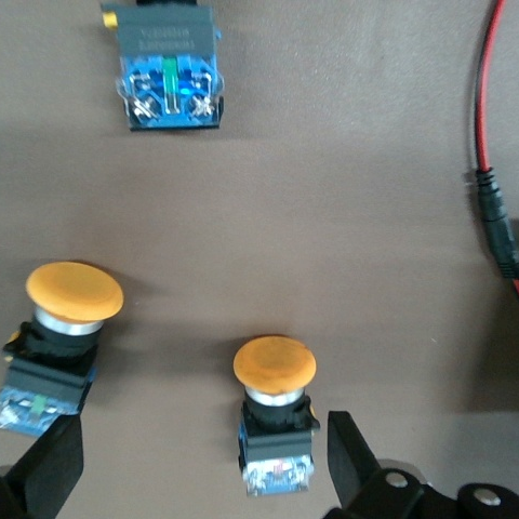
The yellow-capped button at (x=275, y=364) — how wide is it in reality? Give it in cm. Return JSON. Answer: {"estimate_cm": 4}
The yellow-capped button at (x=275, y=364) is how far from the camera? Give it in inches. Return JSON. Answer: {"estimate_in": 8}
